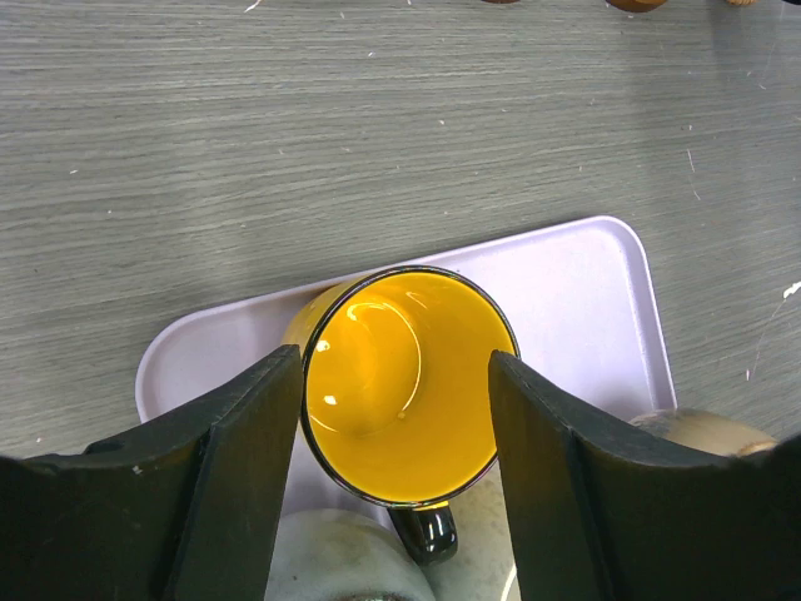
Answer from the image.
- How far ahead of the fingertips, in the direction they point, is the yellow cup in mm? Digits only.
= 65
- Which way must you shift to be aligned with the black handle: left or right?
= right
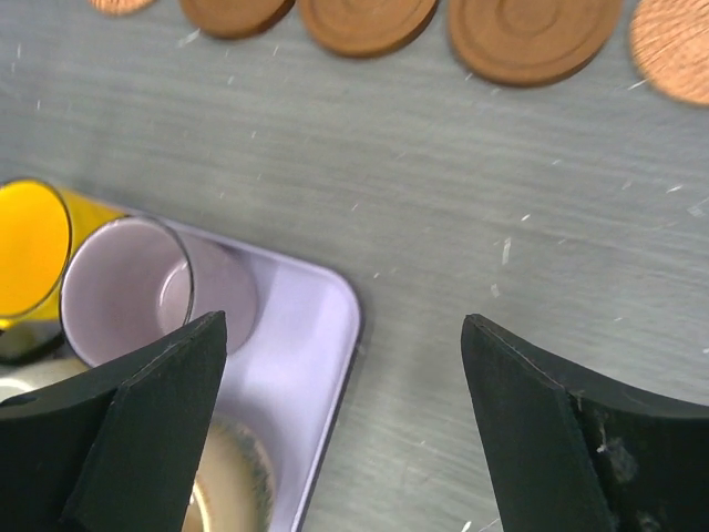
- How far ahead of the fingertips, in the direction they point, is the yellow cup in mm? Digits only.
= 132
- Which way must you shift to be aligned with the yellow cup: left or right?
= left
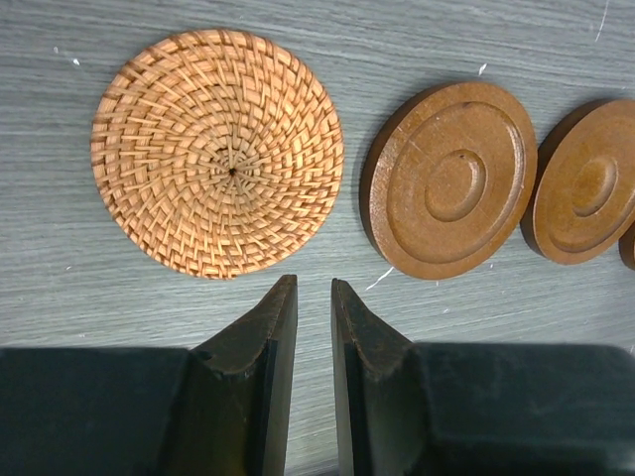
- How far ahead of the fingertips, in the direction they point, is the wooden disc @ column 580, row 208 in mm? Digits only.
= 98
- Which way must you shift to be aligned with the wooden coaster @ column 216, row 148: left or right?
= left
